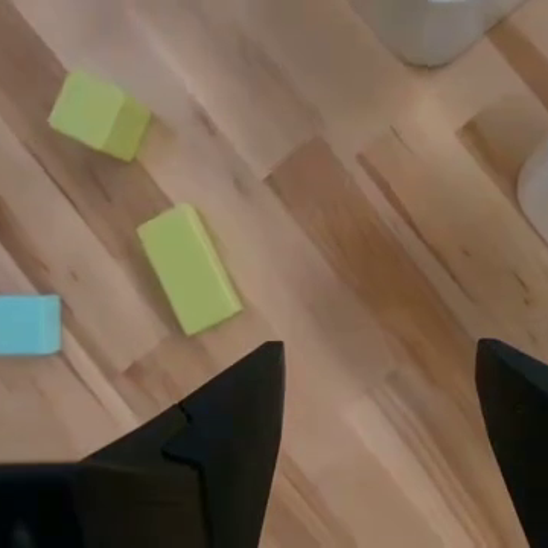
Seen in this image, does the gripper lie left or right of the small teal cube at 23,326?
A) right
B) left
A
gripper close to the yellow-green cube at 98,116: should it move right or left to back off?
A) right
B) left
A
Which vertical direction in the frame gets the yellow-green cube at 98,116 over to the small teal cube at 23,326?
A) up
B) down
B
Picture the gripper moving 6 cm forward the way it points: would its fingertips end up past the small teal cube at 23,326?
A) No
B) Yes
A
